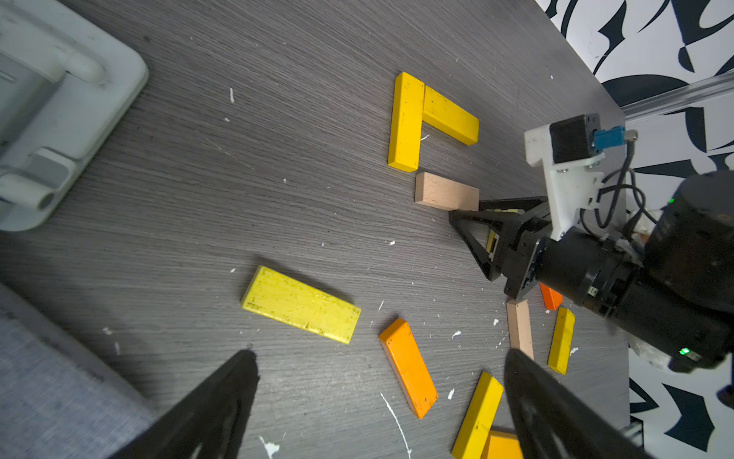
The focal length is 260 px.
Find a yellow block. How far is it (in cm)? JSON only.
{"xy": [281, 298], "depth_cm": 18.3}
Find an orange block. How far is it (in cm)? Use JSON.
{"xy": [396, 338], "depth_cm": 23.3}
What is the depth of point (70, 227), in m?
0.140
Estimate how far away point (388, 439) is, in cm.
23.8
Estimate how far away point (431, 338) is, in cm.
27.3
